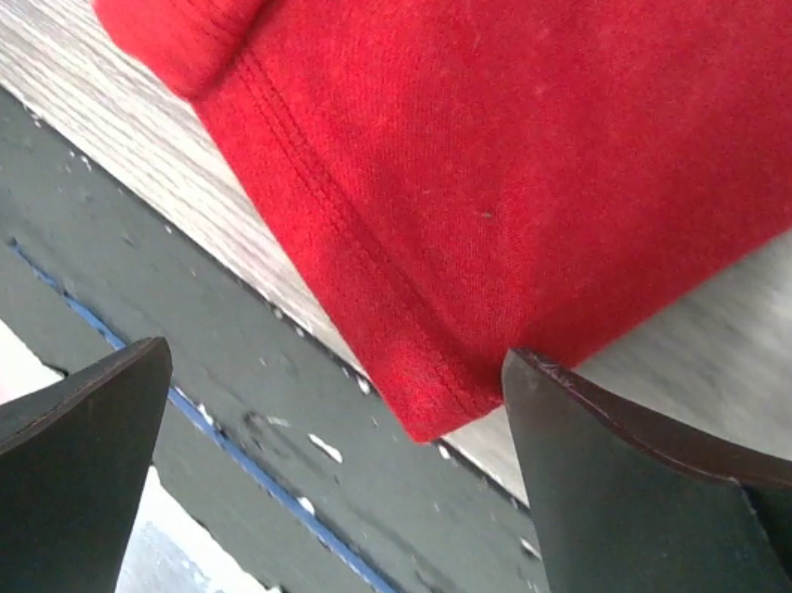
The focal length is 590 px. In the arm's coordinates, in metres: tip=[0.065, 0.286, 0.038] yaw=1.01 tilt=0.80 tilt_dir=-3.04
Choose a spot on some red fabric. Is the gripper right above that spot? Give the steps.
Red fabric: pixel (507, 139)
Spot straight below the gripper: (366, 343)
Gap right in the image: about 0.034 m
Gap up in the image: about 0.055 m
Image right, in the arm's axes = (cos(yaw), sin(yaw)) = (cos(1.01), sin(1.01)) = (0.532, 0.847)
Image up, in the arm's axes = (-sin(yaw), cos(yaw)) = (-0.847, 0.532)
Move = gap right * image right + gap up * image up = 0.034 * (0.532, 0.847) + 0.055 * (-0.847, 0.532) = (-0.028, 0.058) m
Target = tip + move = (0.065, 0.286) + (-0.028, 0.058) = (0.037, 0.344) m
Distance to move = sqrt((-0.028)^2 + 0.058^2) = 0.064 m
Lined up (within 0.02 m)? 0.064 >= 0.02, so no
